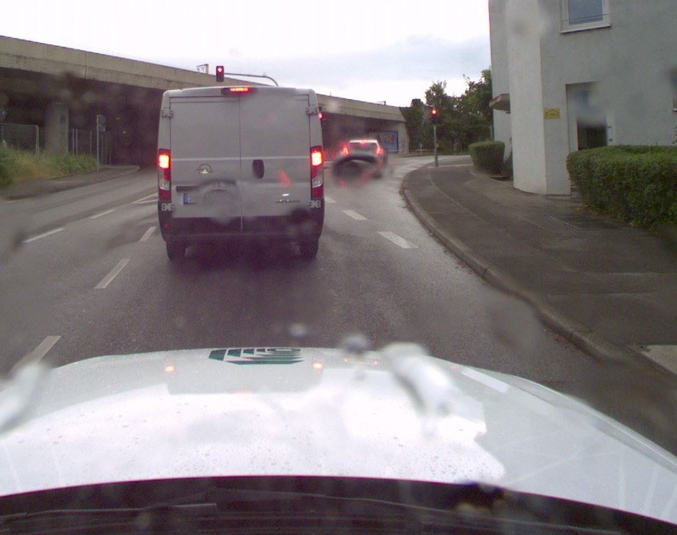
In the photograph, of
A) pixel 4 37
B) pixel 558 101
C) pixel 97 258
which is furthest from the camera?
pixel 4 37

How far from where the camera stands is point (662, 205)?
8261 mm

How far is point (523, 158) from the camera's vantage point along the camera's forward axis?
14.9 metres

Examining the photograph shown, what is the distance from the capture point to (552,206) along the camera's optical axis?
11.6 meters

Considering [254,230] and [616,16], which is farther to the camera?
[616,16]

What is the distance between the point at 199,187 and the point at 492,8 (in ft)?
79.1

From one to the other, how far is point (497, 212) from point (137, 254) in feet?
21.8

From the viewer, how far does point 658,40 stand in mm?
11666

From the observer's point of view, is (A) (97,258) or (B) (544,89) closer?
(A) (97,258)

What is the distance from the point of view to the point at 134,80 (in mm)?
34631

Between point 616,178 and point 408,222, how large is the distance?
11.0 feet

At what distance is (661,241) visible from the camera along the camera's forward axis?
25.9 feet

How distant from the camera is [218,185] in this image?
656 cm

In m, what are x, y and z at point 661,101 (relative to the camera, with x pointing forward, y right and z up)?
(11.88, 6.31, 3.34)

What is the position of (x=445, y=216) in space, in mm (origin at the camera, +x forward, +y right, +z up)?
(10705, 1855, 960)

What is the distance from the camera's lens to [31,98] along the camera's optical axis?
110 feet

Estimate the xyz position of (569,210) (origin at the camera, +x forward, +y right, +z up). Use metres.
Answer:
(10.86, 4.03, 1.10)

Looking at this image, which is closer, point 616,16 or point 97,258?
point 97,258

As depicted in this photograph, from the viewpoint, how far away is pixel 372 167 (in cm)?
2375

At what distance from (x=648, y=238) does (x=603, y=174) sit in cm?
191

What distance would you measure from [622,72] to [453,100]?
7092 centimetres

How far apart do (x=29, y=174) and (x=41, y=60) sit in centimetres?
1178

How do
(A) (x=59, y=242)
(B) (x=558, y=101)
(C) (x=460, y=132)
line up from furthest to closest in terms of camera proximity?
(C) (x=460, y=132) → (B) (x=558, y=101) → (A) (x=59, y=242)
